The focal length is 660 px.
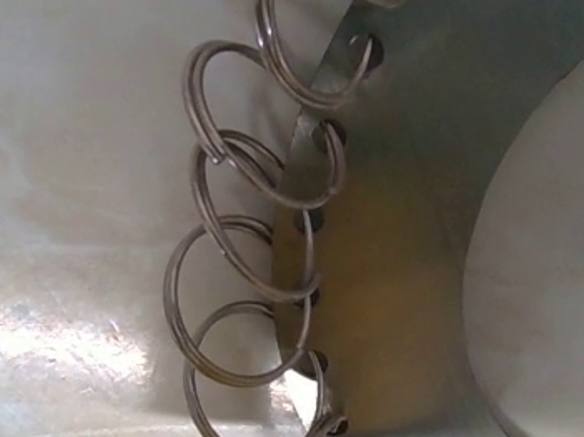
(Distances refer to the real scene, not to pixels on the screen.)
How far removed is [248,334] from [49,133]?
0.133 feet

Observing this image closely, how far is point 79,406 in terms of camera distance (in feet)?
0.335

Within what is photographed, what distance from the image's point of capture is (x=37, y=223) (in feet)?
0.304

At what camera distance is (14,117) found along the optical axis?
3.47 inches

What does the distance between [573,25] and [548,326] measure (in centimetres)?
4.3

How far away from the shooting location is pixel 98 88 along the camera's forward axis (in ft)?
0.285

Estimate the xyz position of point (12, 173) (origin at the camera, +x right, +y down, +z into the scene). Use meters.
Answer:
(-0.039, -0.006, 0.090)

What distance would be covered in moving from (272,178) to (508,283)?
0.038 m

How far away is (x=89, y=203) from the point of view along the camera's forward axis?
92mm

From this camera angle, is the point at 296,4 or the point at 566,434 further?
the point at 566,434

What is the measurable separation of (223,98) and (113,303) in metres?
0.035

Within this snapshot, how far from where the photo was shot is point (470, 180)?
91 millimetres

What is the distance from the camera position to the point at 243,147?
0.292 ft

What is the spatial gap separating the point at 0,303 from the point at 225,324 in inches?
1.33

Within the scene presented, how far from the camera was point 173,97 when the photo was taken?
0.286ft

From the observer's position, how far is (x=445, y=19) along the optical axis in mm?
84

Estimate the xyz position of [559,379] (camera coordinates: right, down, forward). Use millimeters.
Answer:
(42, 25, 101)

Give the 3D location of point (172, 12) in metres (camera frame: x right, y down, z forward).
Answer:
(-0.015, -0.026, 0.084)
